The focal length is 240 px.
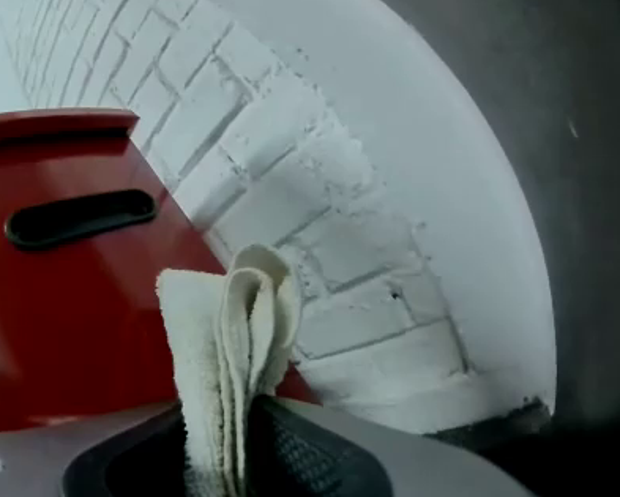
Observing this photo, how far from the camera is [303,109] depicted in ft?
0.63

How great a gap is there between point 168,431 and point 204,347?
0.04 meters

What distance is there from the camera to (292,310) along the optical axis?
4.26 inches

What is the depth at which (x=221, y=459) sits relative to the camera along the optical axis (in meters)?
0.07

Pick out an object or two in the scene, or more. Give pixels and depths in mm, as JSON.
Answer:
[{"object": "folded white cloth", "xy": [227, 344], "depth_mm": 86}]

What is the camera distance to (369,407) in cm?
24.3

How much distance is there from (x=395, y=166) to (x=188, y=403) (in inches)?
7.83

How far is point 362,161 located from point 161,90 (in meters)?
0.23

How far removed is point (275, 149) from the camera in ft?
0.68

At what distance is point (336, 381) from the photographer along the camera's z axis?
0.25 meters

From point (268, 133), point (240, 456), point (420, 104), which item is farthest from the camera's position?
point (268, 133)

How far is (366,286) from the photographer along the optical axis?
8.56 inches

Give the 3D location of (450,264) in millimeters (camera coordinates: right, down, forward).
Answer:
(113, 10, 191)

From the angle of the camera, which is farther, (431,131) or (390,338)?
(390,338)

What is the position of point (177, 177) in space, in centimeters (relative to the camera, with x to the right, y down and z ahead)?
(-14.4, -8.5, 23.8)

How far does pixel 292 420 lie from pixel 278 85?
0.23m

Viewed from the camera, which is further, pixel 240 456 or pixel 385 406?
pixel 385 406

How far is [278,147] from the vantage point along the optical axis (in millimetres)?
205
